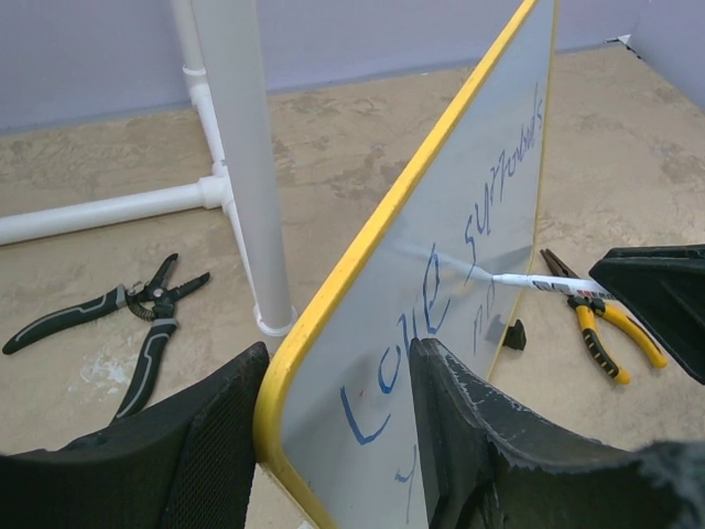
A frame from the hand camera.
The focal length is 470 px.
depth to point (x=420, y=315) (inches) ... 8.2
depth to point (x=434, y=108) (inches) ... 26.2
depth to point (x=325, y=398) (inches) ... 5.5
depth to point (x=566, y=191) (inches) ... 23.0
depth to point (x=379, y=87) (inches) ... 27.0
